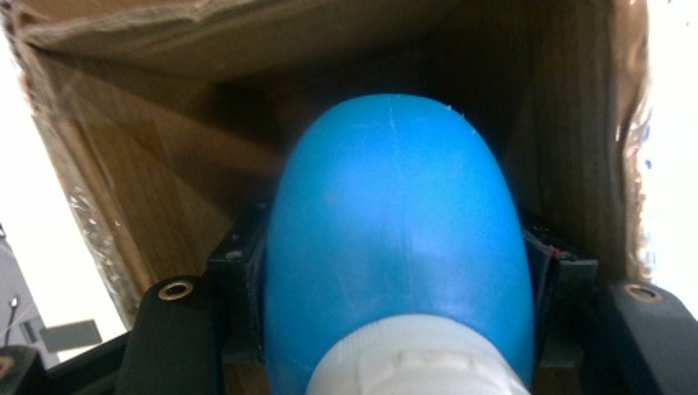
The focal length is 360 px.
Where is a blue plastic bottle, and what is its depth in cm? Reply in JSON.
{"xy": [395, 242], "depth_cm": 6.8}
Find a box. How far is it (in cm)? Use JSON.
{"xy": [142, 78], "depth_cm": 10.7}
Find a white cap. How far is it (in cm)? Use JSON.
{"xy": [415, 354], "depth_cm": 5.3}
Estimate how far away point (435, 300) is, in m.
0.065
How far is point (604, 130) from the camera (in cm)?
7.5
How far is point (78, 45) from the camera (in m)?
0.079
